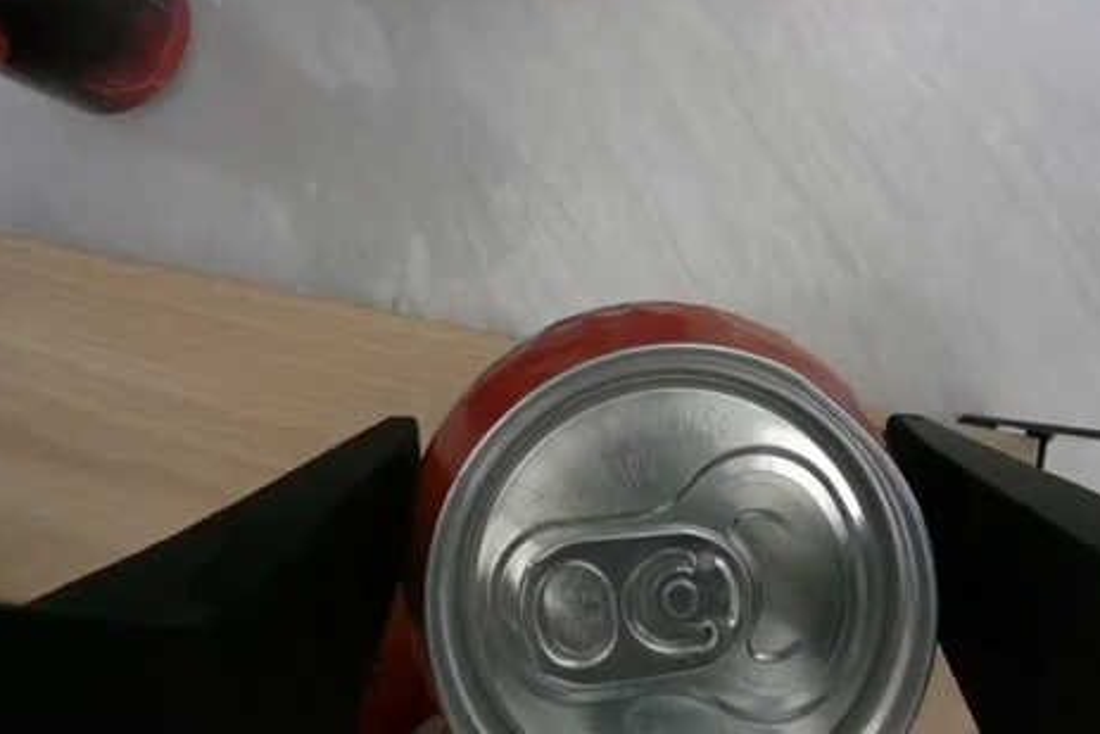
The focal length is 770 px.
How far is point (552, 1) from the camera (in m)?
0.27
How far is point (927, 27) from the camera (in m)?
0.24
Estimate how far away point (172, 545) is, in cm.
6.8
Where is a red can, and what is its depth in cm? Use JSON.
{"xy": [671, 521], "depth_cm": 8.0}
